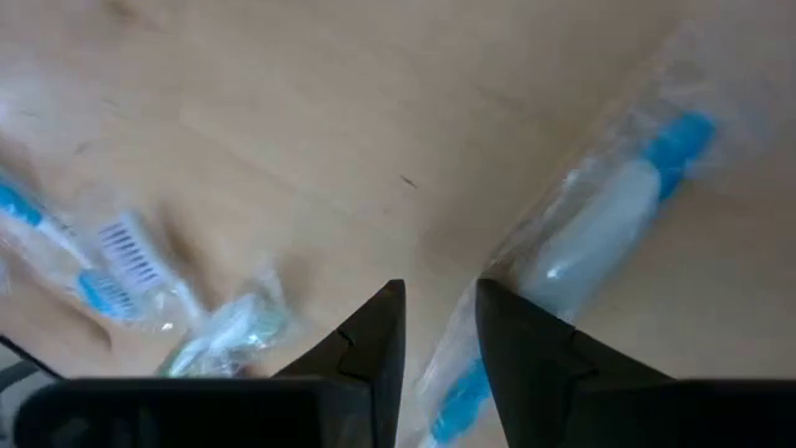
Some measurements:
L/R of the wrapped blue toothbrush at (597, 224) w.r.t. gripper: Right
